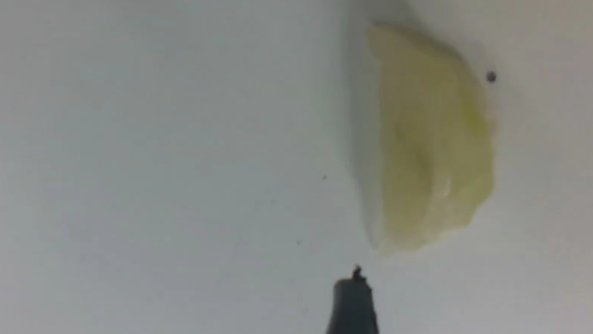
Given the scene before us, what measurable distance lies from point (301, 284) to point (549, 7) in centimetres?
9.6

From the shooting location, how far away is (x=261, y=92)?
17.4cm

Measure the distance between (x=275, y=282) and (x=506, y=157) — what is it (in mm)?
70

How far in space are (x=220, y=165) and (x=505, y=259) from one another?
82mm

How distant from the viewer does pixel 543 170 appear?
185 mm

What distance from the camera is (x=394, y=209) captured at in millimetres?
173

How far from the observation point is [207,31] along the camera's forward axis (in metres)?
0.17

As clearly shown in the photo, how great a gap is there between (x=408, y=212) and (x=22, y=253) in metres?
0.10

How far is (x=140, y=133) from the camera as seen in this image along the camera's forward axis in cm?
17.4

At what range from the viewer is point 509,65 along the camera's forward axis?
178 millimetres

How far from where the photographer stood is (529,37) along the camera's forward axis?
0.580ft

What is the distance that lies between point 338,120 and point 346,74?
0.040 feet

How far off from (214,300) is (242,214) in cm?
2.6

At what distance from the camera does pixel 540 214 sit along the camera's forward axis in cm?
18.8

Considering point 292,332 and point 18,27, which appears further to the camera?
point 292,332

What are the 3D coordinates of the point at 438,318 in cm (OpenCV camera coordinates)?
(4.0, 4.2, 19.2)

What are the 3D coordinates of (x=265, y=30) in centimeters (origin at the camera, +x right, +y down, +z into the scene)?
(-0.8, -3.4, 17.1)

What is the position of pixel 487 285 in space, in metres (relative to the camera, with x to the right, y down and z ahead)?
(0.053, 0.033, 0.191)

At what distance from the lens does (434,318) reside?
19.2 centimetres

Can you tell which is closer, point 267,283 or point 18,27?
point 18,27
